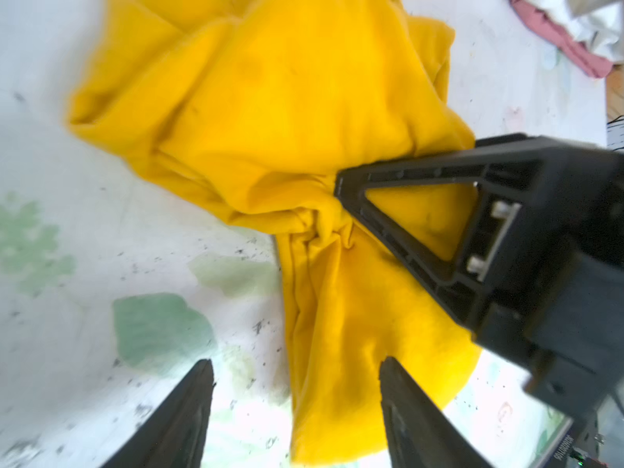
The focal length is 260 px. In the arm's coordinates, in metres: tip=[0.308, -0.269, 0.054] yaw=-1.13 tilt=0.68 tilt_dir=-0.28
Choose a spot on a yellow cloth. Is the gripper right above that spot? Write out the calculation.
Yellow cloth: at (241, 98)
Going straight down, the gripper lands at: (255, 336)
Error right in the picture ≈ -0.020 m
Error up in the picture ≈ 0.091 m
Picture right, in the arm's axes = (cos(yaw), sin(yaw)) = (cos(-1.13), sin(-1.13)) = (0.427, -0.904)
Picture up, in the arm's axes = (-sin(yaw), cos(yaw)) = (0.904, 0.427)
Move = error right · picture right + error up · picture up = -0.020 · (0.427, -0.904) + 0.091 · (0.904, 0.427) = (0.074, 0.057) m
Goal = tip + move = (0.308, -0.269) + (0.074, 0.057) = (0.382, -0.212) m
Length of the move = √(0.074² + 0.057²) = 0.093 m
Lined up (within 0.02 m)? 0.093 ≥ 0.02, so no
